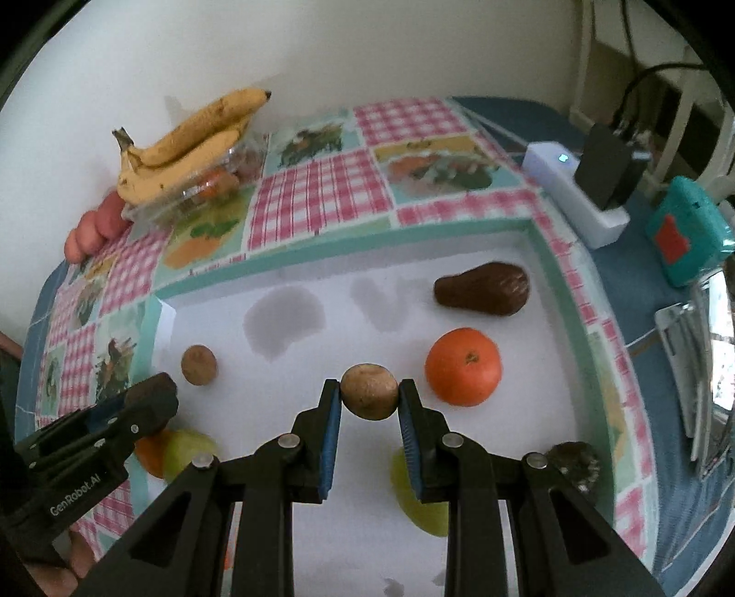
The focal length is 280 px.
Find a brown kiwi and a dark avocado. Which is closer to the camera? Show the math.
Brown kiwi: at (369, 391), depth ~ 10.9 cm
Dark avocado: at (485, 295), depth ~ 14.2 cm
Compare the depths: 10.9 < 14.2
Closer: brown kiwi
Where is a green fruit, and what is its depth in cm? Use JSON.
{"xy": [423, 510], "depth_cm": 10.0}
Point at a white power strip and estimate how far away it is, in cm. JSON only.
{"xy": [574, 193], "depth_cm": 16.8}
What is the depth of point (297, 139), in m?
0.301
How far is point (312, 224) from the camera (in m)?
0.211
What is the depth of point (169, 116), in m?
0.258
